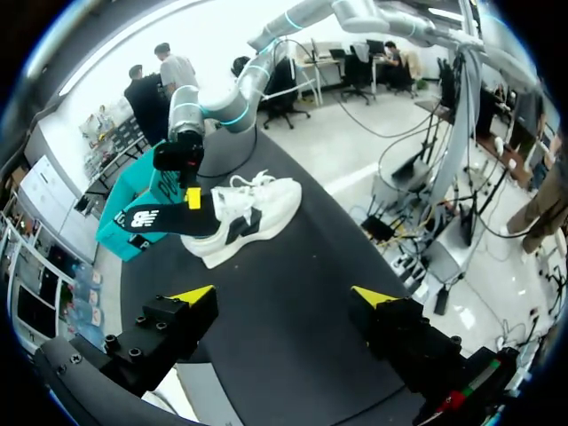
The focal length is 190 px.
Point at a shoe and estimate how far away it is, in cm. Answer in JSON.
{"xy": [255, 210], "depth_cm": 37.8}
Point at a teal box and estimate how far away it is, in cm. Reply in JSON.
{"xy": [156, 186], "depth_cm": 42.5}
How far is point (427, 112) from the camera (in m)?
2.215
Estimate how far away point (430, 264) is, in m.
0.787
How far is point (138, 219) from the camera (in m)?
0.280
